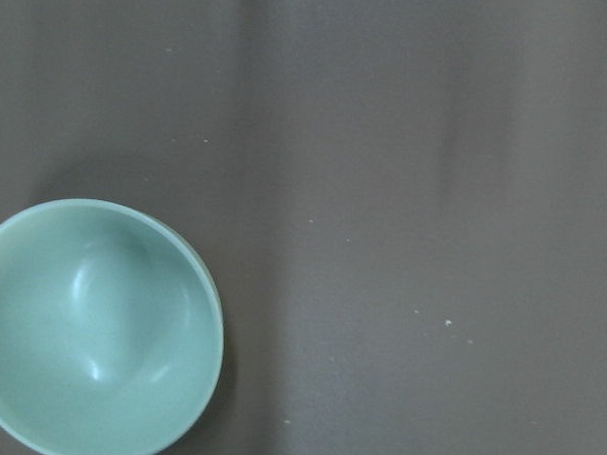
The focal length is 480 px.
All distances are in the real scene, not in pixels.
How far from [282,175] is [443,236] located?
99 mm

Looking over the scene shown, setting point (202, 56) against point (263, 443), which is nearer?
point (202, 56)

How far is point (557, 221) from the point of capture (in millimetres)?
269

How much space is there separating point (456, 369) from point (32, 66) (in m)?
0.305

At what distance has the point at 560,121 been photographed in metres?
0.262

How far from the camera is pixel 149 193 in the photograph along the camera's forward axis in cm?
28.3

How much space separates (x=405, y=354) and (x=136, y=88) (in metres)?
0.221

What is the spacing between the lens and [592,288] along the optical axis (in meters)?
0.272

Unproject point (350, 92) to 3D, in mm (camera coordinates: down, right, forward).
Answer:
(-76, 27, 268)

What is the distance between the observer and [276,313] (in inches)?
11.26

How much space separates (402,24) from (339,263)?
0.139 m

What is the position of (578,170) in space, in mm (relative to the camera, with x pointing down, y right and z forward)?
(-32, 155, 265)

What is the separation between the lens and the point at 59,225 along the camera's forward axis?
24.7 centimetres

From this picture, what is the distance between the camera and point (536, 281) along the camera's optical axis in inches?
10.77

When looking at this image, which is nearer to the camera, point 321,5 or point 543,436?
point 321,5

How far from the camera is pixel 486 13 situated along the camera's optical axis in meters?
0.258

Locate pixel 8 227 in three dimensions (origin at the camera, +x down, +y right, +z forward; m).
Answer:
(0.000, -0.143, 0.234)

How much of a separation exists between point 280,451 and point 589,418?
18.6 cm

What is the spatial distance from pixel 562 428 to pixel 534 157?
0.162 meters

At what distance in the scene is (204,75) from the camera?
272mm
